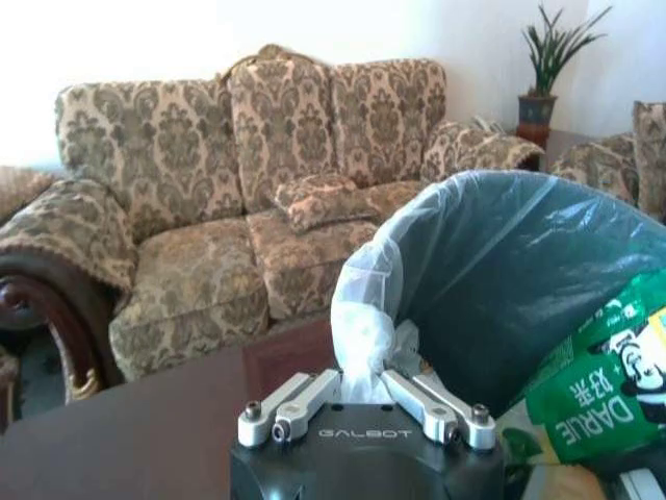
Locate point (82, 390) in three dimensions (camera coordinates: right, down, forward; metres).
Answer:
(-0.854, 0.349, 1.121)

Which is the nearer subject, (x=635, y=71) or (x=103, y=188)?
(x=103, y=188)

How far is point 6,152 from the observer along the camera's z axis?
1636 mm

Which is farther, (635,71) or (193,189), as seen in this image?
(635,71)

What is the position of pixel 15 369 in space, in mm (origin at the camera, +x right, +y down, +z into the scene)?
(-1049, 288, 1092)

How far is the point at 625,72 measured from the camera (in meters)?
2.64

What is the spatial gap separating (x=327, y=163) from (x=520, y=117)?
168.8cm

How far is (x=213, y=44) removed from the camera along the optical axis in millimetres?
1832

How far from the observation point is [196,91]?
5.322 ft

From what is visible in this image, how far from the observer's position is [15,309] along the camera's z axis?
1.02 metres

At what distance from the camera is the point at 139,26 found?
5.544ft

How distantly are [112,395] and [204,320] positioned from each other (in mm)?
433

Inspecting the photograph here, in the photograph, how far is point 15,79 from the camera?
1.57 m

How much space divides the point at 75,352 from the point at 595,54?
140.62 inches

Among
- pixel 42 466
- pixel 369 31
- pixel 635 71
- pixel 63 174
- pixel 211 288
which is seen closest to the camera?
pixel 42 466

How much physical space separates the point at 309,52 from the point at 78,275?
150.4cm

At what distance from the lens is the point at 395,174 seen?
2035 millimetres
